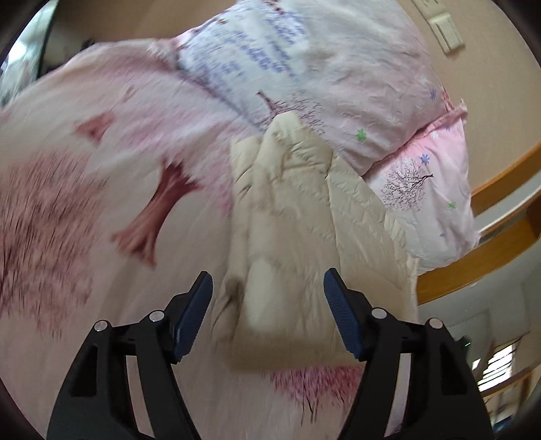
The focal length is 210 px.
bed visible = Yes
cream quilted jacket pixel = (298, 217)
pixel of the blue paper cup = Not in frame
Euclidean the pillows at (355, 102)–the point at (230, 124) = 19.1 centimetres
farther of the point at (223, 345) and the point at (337, 371) = The point at (337, 371)
the point at (197, 163) distance from lens = 18.7 centimetres
